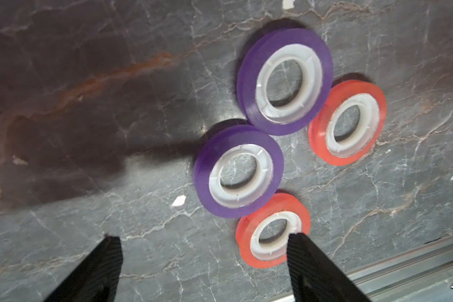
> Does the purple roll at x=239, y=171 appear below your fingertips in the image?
No.
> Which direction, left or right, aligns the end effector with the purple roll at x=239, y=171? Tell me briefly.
Right, that's it.
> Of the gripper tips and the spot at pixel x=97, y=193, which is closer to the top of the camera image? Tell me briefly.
The spot at pixel x=97, y=193 is closer to the top edge than the gripper tips.
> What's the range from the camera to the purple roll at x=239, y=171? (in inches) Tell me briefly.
It's about 5.4 inches away.
